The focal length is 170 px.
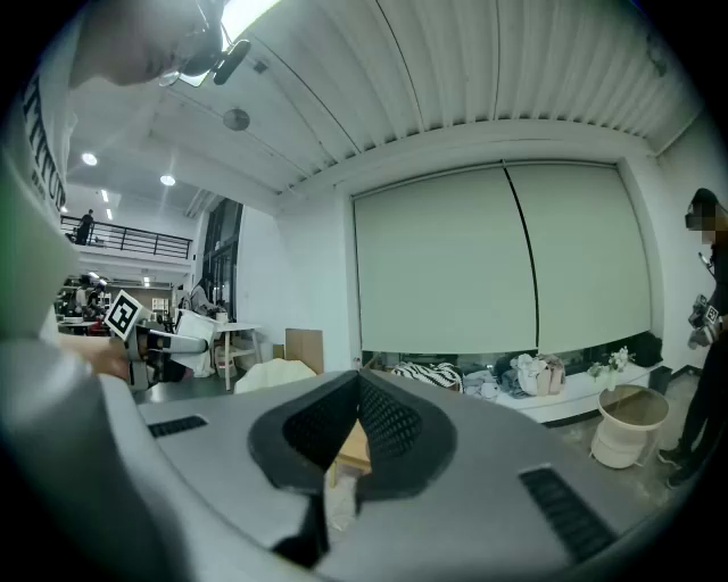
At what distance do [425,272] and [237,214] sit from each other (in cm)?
459.5

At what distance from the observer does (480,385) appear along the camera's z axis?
124.6cm

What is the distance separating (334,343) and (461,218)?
181.8cm

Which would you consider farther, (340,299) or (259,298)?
(259,298)

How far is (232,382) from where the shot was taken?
1781mm

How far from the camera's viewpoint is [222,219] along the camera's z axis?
13.323 ft

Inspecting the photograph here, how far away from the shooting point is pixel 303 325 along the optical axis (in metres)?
2.01

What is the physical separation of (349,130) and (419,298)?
5.953 feet

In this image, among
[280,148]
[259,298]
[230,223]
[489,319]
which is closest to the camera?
[489,319]

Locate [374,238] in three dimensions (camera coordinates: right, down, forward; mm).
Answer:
(145, -570, 1865)

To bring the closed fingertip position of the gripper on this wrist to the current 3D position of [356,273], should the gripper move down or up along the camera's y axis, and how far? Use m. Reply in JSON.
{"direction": "up", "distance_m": 0.233}

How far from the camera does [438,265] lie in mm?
1559

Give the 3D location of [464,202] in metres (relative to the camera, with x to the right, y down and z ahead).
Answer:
(1.018, -0.857, 1.449)

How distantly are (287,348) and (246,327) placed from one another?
586 millimetres

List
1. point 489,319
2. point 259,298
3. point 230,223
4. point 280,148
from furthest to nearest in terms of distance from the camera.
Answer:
point 230,223
point 259,298
point 280,148
point 489,319

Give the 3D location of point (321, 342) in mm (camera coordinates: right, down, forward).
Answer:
(-456, 604, 1860)

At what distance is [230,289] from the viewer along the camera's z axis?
11.385 feet

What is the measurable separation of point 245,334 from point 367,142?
3.07 metres

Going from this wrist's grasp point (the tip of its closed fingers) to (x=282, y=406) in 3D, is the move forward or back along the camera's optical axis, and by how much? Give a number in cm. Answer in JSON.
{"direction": "back", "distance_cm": 5.1}

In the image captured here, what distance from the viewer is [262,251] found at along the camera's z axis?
98.36 inches

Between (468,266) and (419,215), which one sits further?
(419,215)

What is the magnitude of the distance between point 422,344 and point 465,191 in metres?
1.61

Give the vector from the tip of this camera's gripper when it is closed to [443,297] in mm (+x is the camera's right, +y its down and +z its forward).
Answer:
(772, 23, 1421)

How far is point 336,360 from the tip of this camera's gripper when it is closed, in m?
1.84

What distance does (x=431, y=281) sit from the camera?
5.189 feet

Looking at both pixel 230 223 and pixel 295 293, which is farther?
pixel 230 223

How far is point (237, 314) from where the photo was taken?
110.04 inches
